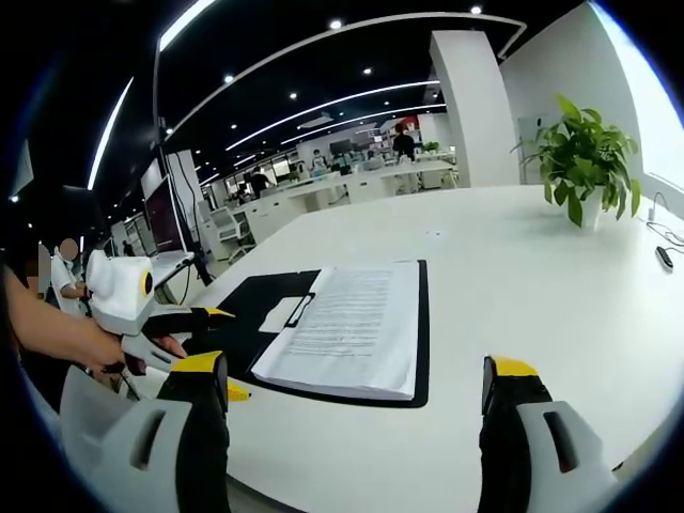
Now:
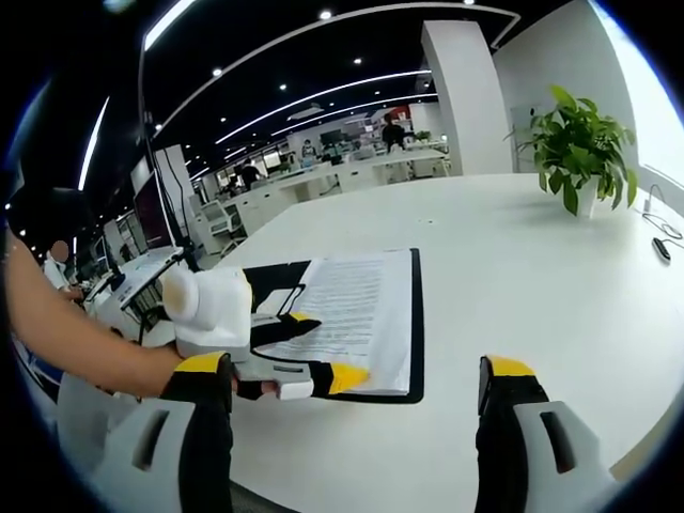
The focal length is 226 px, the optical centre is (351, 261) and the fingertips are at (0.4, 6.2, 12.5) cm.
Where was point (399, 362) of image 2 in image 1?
[404, 368]
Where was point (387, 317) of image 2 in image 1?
[393, 323]
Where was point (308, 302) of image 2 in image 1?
[317, 310]
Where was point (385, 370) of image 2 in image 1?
[391, 373]
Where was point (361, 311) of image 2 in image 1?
[368, 317]
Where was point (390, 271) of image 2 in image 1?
[398, 281]
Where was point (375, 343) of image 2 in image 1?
[381, 345]
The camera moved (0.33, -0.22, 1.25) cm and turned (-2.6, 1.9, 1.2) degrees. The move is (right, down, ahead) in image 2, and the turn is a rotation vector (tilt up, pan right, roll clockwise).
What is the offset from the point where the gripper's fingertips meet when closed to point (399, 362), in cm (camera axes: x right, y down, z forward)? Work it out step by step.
Match in image 1: (404, 368)
Lens distortion: small
With the camera's turn undone = (404, 368) rotated by (2.6, -1.9, -1.2) degrees = (397, 354)
Shift in y = 354 - 362 = -8 px, too small to triangulate
Estimated depth ~ 22.0 cm
Right of the camera ~ 5.1 cm
Down from the camera ~ 10.9 cm
From the fingertips = (right, down, depth) - fingertips = (5.1, 10.9, 22.0) - (0.4, 6.2, 12.5) = (4.7, 4.7, 9.5) cm
Between the fingers? no
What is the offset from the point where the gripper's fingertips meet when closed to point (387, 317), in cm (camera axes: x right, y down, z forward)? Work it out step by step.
Match in image 1: (393, 323)
Lens distortion: small
With the camera's turn undone = (393, 323) rotated by (2.6, -1.9, -1.2) degrees = (386, 311)
Shift in y = 311 - 317 = -6 px, too small to triangulate
Estimated depth ~ 28.5 cm
Right of the camera ~ 4.7 cm
Down from the camera ~ 7.4 cm
From the fingertips = (right, down, depth) - fingertips = (4.7, 7.4, 28.5) - (0.4, 6.2, 12.5) = (4.3, 1.2, 16.0) cm
Between the fingers? no
